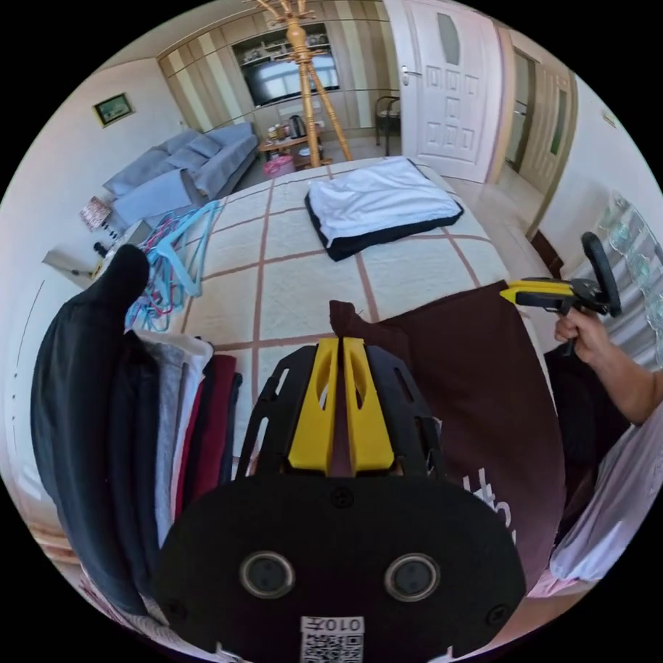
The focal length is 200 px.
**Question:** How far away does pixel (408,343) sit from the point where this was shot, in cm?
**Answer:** Maybe 26.5cm.

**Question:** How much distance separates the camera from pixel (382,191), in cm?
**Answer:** Roughly 34.4cm.

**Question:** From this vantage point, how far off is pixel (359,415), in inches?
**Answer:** Depth: 2.9in.

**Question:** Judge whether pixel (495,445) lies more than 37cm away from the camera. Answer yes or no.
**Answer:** no

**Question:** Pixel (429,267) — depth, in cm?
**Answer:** It's about 32.2cm away.

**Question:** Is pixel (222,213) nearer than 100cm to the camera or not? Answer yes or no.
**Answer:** yes

